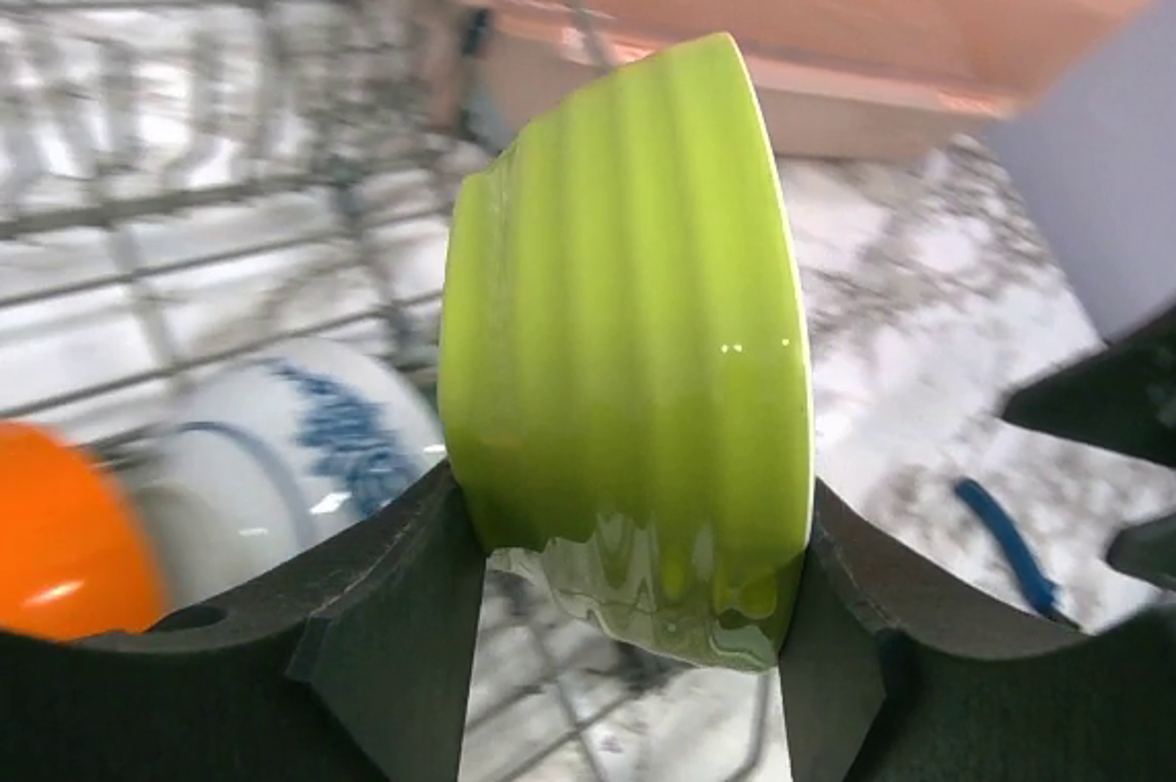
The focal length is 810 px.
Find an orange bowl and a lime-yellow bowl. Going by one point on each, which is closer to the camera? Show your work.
Orange bowl: pixel (79, 577), depth ≈ 19.3 cm
Lime-yellow bowl: pixel (625, 361), depth ≈ 10.6 cm
Depths: 10.6 < 19.3
Closer to the camera: lime-yellow bowl
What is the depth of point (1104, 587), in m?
0.622
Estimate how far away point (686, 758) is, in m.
0.398
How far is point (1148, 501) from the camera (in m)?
0.693
